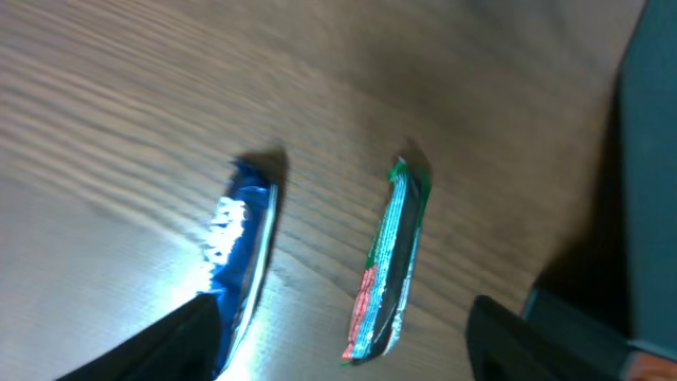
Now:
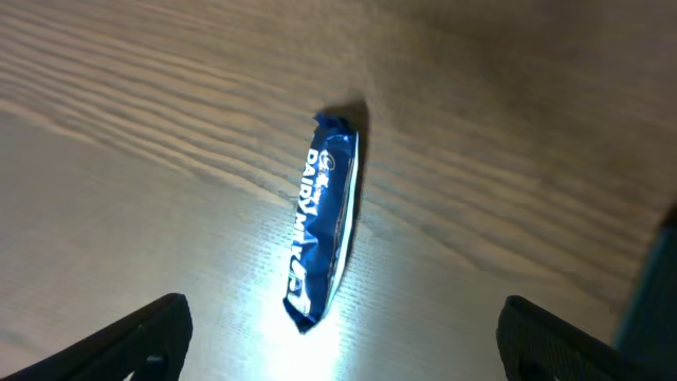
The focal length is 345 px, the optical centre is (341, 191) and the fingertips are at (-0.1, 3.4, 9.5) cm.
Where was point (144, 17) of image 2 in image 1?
[43, 27]
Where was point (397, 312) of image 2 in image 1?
[301, 361]
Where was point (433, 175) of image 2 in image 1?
[345, 228]
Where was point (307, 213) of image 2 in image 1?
[216, 262]
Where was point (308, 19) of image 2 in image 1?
[235, 62]
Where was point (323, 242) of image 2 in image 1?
[230, 292]
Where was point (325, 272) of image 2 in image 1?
[229, 323]
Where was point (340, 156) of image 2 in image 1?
[255, 206]
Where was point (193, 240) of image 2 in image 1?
[82, 281]
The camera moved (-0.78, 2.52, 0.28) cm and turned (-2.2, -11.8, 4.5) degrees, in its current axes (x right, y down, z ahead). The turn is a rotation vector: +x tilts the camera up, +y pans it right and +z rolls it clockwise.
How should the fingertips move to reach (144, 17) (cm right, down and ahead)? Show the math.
In image 1: (43, 27)
Lens distortion: small
Corrected for the turn = (43, 27) rotated by (2.2, 11.8, -4.5) degrees = (136, 53)
Parallax in y = 53 − 17 = 36 px
Pixels from centre = 53 − 191 = -138 px
Depth = (focal length × move down − pixels from centre × move ahead) ÷ parallax = (345 × 2.52 − (-138) × 0.28) ÷ 36 = (869.4 − (-38.64)) ÷ 36 = 908.04 ÷ 36 = 25.2 cm
Right of the camera ≈ -14.6 cm
Down from the camera ≈ -12.9 cm
From the fingertips = (right, down, depth) − fingertips = (-14.6, -12.9, 25.2) − (-0.1, 3.4, 9.5) = (-14.5, -16.3, 15.7) cm
If I closed now, would that point be between the fingertips? no
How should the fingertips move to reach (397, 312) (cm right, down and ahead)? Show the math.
In image 1: (301, 361)
Lens distortion: small
Corrected for the turn = (301, 361) rotated by (2.2, 11.8, -4.5) degrees = (385, 345)
Parallax in y = 345 − 312 = 33 px
Pixels from centre = 345 − 191 = 154 px
Depth = (focal length × move down − pixels from centre × move ahead) ÷ parallax = (345 × 2.52 − 154 × 0.28) ÷ 33 = (869.4 − 43.12) ÷ 33 = 826.28 ÷ 33 = 25.0 cm
Right of the camera = (x − centre x) × depth ÷ focal length = (397 − 341) × 25.0 ÷ 345 = 4.1 cm
Down from the camera = (y − centre y) × depth ÷ focal length = (312 − 191) × 25.0 ÷ 345 = 8.8 cm
From the fingertips = (right, down, depth) − fingertips = (4.1, 8.8, 25.0) − (-0.1, 3.4, 9.5) = (4.2, 5.4, 15.5) cm
If I closed now, would that point be between the fingertips? no
